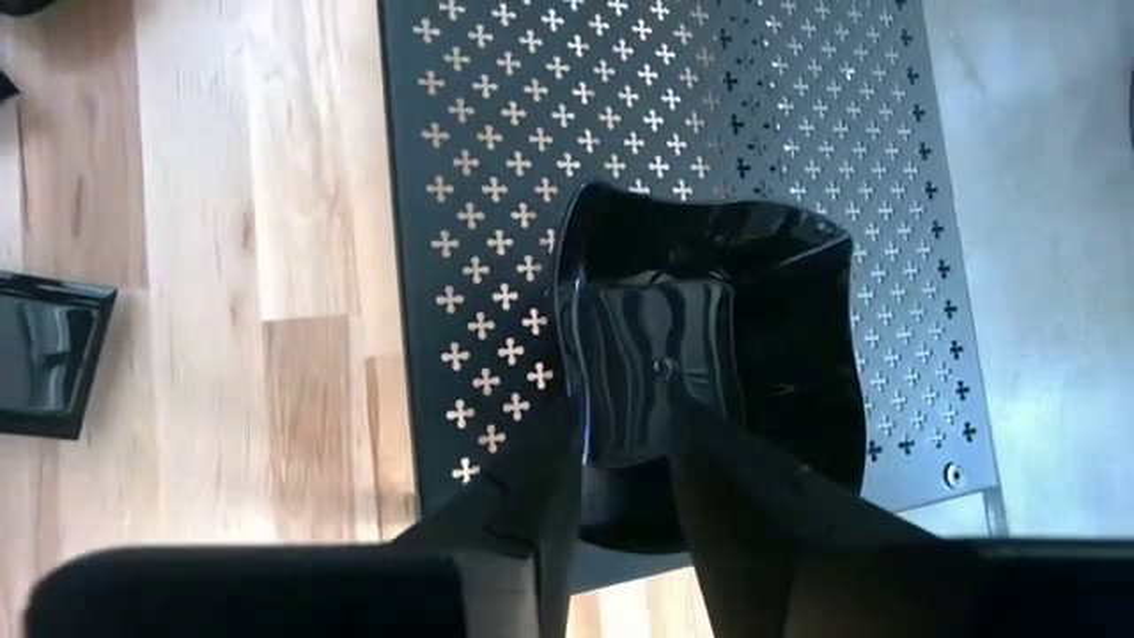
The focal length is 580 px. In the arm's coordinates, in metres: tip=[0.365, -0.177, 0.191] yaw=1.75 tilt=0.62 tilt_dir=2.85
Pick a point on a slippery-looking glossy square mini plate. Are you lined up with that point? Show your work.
Slippery-looking glossy square mini plate: at (54, 311)
Where the gripper would land if lowered straight down: (479, 423)
Gap right in the picture ≈ -0.176 m
Gap up in the picture ≈ 0.044 m
Picture right, in the arm's axes = (cos(yaw), sin(yaw)) = (cos(1.75), sin(1.75)) = (-0.178, 0.984)
Picture up, in the arm's axes = (-sin(yaw), cos(yaw)) = (-0.984, -0.178)
Move = gap right * picture right + gap up * picture up = -0.176 * (-0.178, 0.984) + 0.044 * (-0.984, -0.178) = (-0.012, -0.181) m
New position = tip + move = (0.365, -0.177) + (-0.012, -0.181) = (0.353, -0.358) m
Length of the move = sqrt((-0.012)^2 + (-0.181)^2) = 0.181 m
Lined up (within 0.02 m)? 0.181 >= 0.02, so no
